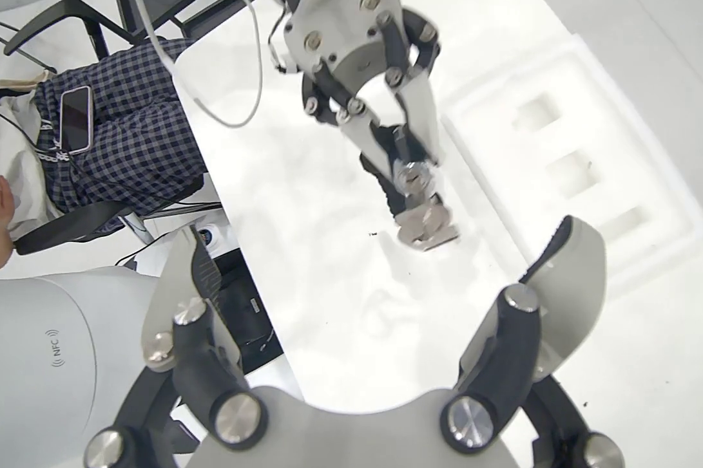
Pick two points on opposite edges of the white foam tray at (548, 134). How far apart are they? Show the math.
Physical size ≈ 21.5 cm
Edges: (500, 219), (646, 126)
Apparent size = √((646 − 500)² + (219 − 126)²) = 173 px
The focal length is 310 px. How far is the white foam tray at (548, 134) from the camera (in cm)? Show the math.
Distance = focal length × physical size / apparent size = 310 × 21.5 / 173 = 38.5 cm
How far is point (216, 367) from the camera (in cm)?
6.9
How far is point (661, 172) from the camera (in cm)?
36.2
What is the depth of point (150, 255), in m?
0.86
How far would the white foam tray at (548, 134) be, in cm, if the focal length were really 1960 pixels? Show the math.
Distance = focal length × physical size / apparent size = 1960 × 21.5 / 173 = 243.6 cm
